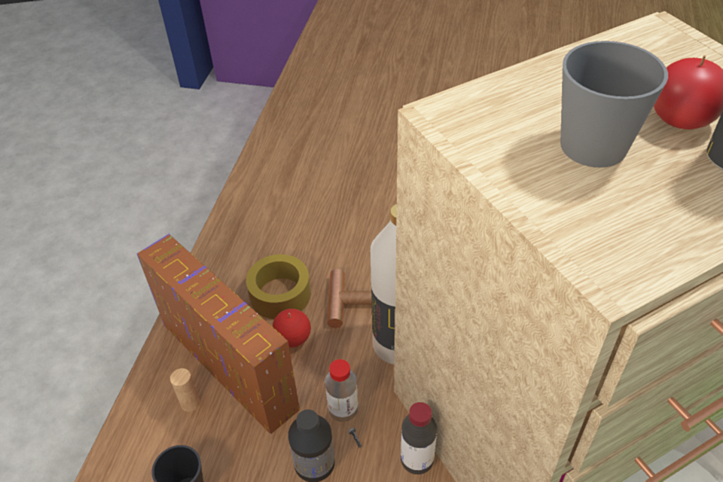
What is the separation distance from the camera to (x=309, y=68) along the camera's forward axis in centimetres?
176.1

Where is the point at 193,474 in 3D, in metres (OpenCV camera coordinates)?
(-0.243, 0.339, 1.038)

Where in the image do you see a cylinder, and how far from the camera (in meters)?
(185, 389), 1.079 meters

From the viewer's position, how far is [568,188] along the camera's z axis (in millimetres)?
651

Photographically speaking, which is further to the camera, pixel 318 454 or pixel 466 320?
pixel 318 454

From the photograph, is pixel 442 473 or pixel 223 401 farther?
pixel 223 401

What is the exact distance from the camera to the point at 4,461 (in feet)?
5.928

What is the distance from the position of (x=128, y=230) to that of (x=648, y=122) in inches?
76.57

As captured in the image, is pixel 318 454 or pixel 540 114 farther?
pixel 318 454

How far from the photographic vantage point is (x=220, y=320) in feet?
3.309

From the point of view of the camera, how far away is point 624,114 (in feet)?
2.006

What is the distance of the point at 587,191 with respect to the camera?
0.647m

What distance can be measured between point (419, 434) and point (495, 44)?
1.167 meters

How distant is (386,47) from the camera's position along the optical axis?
1814 mm

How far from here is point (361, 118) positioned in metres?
1.619

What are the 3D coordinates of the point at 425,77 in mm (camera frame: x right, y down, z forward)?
(153, -394, 1723)

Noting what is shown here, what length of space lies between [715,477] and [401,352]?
1.557 feet

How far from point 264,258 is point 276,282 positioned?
2.11 inches
